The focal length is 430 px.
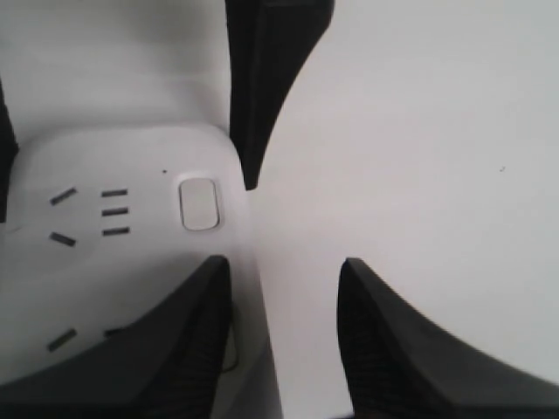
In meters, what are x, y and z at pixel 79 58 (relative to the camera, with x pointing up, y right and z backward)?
(0.055, -0.082, -0.179)

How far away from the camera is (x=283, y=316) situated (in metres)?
0.154

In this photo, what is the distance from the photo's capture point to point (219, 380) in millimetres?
116

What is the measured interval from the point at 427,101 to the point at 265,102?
104 millimetres

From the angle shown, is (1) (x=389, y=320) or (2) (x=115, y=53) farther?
(2) (x=115, y=53)

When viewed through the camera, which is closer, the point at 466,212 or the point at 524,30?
the point at 466,212

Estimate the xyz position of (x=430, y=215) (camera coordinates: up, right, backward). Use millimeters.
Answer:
(-10, 63, -179)

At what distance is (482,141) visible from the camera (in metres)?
0.198

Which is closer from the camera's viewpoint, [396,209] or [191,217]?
[191,217]

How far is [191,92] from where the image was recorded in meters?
0.182

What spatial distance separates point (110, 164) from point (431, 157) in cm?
13.2

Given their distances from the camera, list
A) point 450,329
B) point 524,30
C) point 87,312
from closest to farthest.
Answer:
point 87,312
point 450,329
point 524,30

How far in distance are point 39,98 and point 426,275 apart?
166 mm

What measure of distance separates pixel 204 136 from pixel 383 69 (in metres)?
0.103

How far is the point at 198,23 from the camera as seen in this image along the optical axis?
19.6 cm

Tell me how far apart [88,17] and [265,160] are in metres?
0.099

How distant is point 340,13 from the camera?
0.699 feet

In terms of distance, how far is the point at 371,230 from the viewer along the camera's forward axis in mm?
172

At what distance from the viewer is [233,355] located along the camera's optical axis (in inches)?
4.73

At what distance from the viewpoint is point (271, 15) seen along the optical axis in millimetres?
108

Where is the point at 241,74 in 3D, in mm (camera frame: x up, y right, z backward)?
(34, -11, -126)

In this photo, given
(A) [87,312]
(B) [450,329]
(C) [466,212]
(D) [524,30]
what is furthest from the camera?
(D) [524,30]

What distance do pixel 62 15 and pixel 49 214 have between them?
4.13 inches
